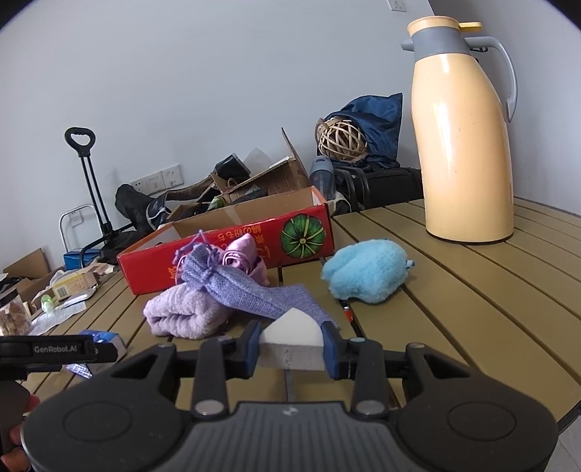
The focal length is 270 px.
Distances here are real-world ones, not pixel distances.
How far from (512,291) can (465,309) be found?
0.06 m

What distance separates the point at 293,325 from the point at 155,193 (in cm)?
116.1

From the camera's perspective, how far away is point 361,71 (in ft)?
3.35

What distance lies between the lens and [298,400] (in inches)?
5.76

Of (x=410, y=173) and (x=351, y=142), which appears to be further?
(x=351, y=142)

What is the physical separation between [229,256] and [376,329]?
0.16 m

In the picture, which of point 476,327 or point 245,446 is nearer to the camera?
point 245,446

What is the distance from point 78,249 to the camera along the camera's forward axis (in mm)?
1057

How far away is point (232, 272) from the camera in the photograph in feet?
0.69

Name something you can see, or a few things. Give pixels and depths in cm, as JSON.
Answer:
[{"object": "white foam block", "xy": [292, 341], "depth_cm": 11.9}]

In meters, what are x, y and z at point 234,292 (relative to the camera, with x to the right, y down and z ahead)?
(-0.043, 0.043, 0.203)

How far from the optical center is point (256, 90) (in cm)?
102.6

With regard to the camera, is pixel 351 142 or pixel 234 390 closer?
pixel 234 390

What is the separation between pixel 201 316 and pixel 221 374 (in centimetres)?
16.9

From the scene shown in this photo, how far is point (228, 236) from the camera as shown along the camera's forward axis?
353mm

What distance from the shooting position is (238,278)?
8.21 inches

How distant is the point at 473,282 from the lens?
21.8cm

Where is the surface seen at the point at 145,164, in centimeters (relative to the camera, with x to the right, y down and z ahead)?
(-63.7, -33.2, 106.4)
